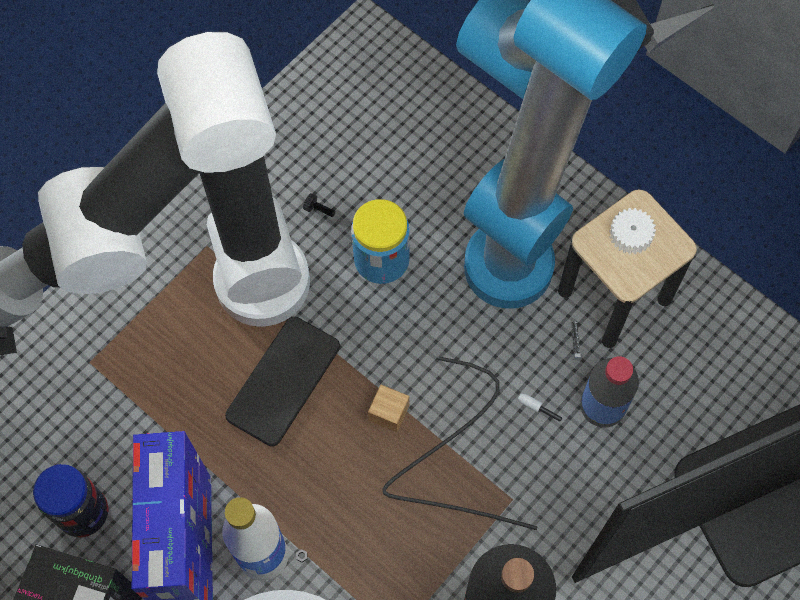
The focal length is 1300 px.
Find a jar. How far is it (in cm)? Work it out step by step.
Pixel: (70, 500)
Edges: (50, 520), (90, 480)
Span in the image = √((90 − 50)² + (520 − 480)²) = 57 px
True span ≈ 6.1 cm
Depth = focal length × true span / span in the image = 1300 × 6.1 / 57 = 139.1 cm
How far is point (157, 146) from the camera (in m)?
1.255
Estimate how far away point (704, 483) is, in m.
1.178
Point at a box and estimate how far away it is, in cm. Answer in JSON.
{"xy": [170, 519], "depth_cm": 135.7}
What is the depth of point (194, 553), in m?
1.406
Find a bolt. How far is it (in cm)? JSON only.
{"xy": [316, 205], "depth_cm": 169.9}
